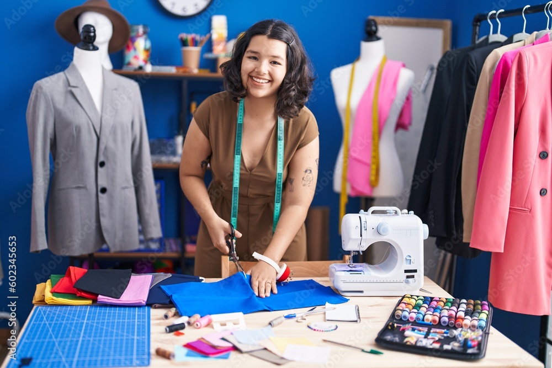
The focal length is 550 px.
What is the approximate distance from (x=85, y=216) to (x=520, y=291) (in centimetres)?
213

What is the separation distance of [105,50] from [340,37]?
1.65 meters

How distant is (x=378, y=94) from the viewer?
10.7 ft

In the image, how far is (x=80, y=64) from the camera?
2.94m

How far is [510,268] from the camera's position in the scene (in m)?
2.18

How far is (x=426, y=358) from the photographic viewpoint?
137 cm

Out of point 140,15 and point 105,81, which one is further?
point 140,15

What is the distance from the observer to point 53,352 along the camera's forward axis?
52.6 inches

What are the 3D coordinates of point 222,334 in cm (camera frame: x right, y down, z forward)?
(-14, 41, 147)

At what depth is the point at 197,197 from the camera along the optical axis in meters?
2.13

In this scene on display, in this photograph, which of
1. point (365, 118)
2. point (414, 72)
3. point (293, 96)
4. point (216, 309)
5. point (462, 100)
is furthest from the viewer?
point (414, 72)

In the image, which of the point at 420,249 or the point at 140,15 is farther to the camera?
the point at 140,15

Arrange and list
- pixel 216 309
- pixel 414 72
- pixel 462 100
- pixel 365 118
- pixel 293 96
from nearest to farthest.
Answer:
pixel 216 309 → pixel 293 96 → pixel 462 100 → pixel 365 118 → pixel 414 72

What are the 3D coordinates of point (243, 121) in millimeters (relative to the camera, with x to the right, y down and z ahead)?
(-130, -248, 2166)

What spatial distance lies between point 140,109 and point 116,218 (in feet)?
2.12

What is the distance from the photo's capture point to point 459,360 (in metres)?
1.36

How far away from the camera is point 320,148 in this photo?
13.2ft

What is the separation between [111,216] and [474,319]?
6.72 feet

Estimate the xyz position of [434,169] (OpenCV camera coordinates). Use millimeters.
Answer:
(808, -73, 2779)

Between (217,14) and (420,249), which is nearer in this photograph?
(420,249)

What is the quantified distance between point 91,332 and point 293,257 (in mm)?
1073

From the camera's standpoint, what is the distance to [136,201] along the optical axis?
124 inches

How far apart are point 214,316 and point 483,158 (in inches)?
56.6
